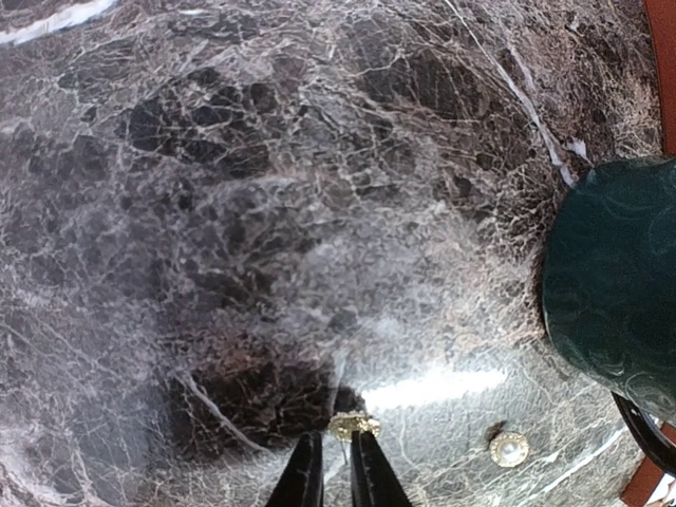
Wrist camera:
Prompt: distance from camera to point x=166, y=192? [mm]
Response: 85

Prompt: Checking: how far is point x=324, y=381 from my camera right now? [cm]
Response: 10.0

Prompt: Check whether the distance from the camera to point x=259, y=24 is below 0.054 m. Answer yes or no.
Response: no

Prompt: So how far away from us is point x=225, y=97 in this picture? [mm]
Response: 84

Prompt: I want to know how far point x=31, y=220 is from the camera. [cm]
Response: 7.7

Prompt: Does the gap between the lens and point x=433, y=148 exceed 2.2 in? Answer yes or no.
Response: yes

